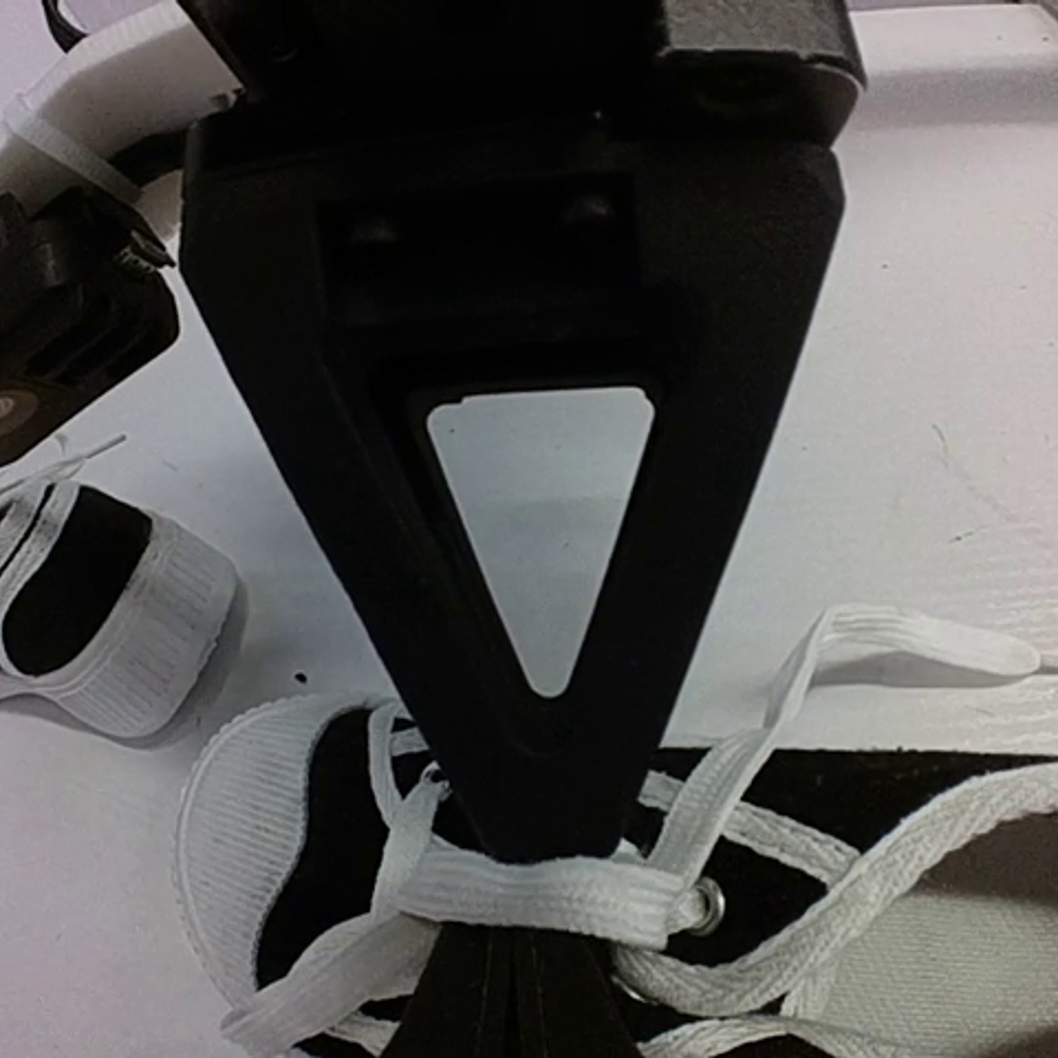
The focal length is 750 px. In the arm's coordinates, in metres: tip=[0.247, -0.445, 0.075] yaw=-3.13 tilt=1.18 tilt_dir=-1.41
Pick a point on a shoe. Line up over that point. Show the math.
Shoe: pixel (834, 904)
Spot straight below the gripper: (636, 951)
Gap right in the image ≈ 0.041 m
Gap up in the image ≈ -0.007 m (measured parallel to the ground, though from here the point appears above the landing spot)
Image right, in the arm's axes = (cos(yaw), sin(yaw)) = (cos(-3.13), sin(-3.13)) = (-1.000, -0.012)
Image up, in the arm's axes = (-sin(yaw), cos(yaw)) = (0.012, -1.000)
Move = gap right × image right + gap up × image up = 0.041 × (-1.000, -0.012) + (-0.007) × (0.012, -1.000) = (-0.041, 0.007) m
New position = tip + move = (0.247, -0.445) + (-0.041, 0.007) = (0.206, -0.438) m
Length of the move = √((-0.041)² + 0.007²) = 0.042 m
Already lined up (within 0.02 m)? 0.042 ≥ 0.02, so no
